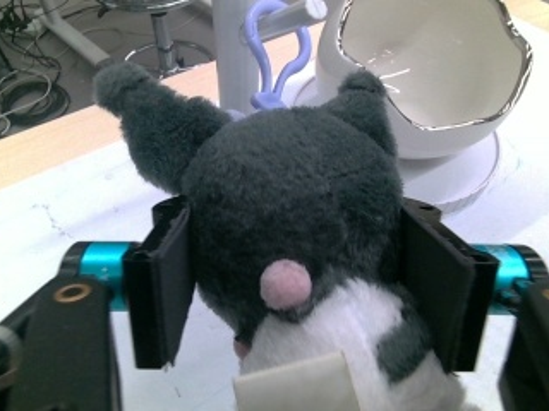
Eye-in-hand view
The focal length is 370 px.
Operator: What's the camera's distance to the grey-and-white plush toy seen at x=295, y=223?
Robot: 3.1 in
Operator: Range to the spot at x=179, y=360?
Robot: 8.0 in
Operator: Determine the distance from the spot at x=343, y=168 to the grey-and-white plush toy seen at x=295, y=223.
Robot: 0.7 in
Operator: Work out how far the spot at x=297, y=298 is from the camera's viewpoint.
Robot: 2.9 in
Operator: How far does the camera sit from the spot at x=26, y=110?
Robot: 49.2 in
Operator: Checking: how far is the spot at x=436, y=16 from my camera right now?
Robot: 10.9 in
